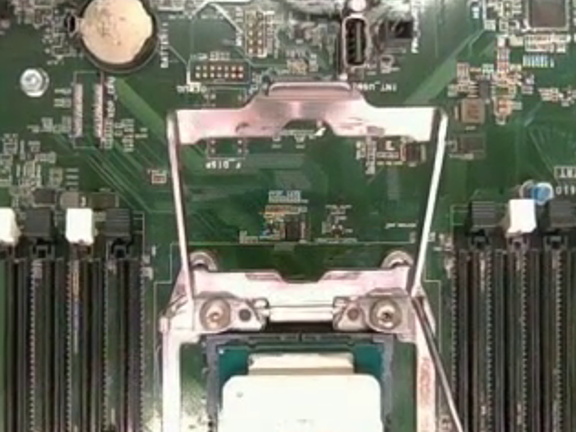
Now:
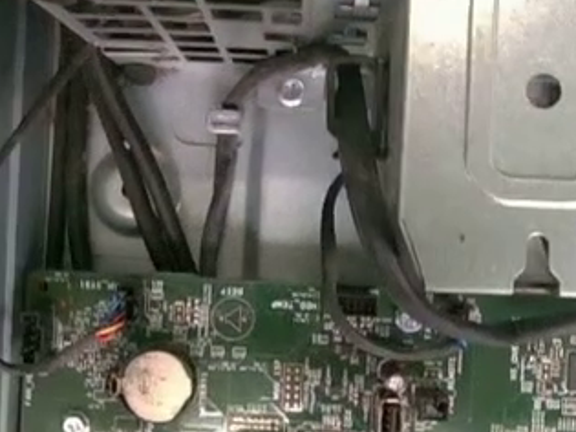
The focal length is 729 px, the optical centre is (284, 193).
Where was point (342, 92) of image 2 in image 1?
out of view
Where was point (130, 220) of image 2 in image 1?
out of view
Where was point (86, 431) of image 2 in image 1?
[45, 84]
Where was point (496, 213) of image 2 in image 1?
out of view
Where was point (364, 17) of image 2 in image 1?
out of view
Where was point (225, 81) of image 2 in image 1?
out of view
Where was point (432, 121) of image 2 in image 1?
out of view
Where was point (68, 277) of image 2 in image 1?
out of view
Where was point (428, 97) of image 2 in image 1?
out of view
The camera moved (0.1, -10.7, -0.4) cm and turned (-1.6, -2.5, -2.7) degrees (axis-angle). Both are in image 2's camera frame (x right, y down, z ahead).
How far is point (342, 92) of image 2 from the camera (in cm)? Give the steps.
In image 1: out of view, so can't triangulate
Estimated depth ≈ 14.6 cm
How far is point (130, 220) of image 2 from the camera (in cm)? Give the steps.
In image 1: out of view, so can't triangulate
Estimated depth ≈ 22.4 cm
